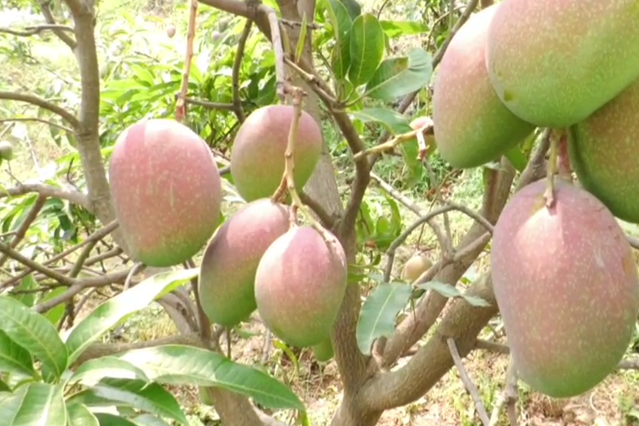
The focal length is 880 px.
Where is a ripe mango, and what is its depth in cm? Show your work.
Position in the image: (562, 288)
Opposite edges: (545, 181), (576, 395)
Span in the image = sqrt((576 - 545)^2 + (395 - 181)^2) = 216 px
Physical span: about 12.1 cm
Distance from the camera = focal length * physical span / span in the image = 880 * 12.1 / 216 = 49.3 cm
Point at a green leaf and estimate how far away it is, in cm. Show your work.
Position in the image: (211, 373)
Opposite edges: (105, 358), (303, 404)
Span in the image = sqrt((303 - 105)^2 + (404 - 358)^2) = 203 px
Physical span: about 13.3 cm
Distance from the camera = focal length * physical span / span in the image = 880 * 13.3 / 203 = 57.7 cm
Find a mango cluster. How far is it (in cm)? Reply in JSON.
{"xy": [608, 136], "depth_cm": 50.9}
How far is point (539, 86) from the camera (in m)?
0.471
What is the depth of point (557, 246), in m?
0.487
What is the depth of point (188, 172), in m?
0.662
